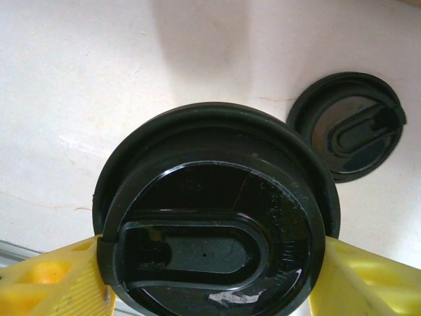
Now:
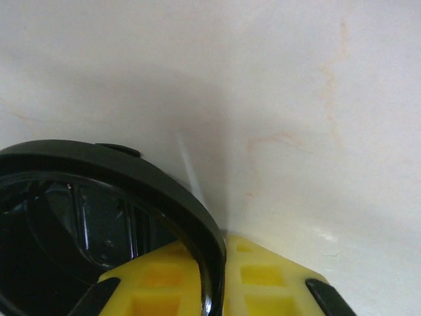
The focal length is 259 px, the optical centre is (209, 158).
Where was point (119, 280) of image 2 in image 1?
on the gripper
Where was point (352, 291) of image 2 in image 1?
[31, 125]
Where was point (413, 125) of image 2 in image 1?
[17, 46]
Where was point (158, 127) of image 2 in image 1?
out of view
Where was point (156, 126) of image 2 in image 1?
out of view
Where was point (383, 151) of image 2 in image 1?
[12, 57]
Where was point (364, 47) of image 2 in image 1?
out of view
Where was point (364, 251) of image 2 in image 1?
[26, 104]
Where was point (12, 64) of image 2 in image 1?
out of view
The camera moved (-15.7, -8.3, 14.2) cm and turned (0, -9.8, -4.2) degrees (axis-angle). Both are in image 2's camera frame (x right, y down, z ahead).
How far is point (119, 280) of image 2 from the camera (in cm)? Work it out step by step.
In image 1: it moves with the camera, so can't triangulate
Depth ≈ 6.3 cm
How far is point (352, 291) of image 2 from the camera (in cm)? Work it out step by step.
In image 1: (31, 125)
Lens distortion: small
Corrected for the turn = (31, 125) rotated by (0, 9.8, 4.2) degrees = (92, 118)
Disparity in x = 92 - 352 = -260 px
Pixels from centre = 92 - 209 = -117 px
Depth = (focal length · move right - pixels from centre · move ahead) / disparity = (259 · (-15.7) - (-117) · 14.2) / (-260) = (-4066.3 - (-1661.4)) / (-260) = -2404.9 / (-260) = 9.2 cm
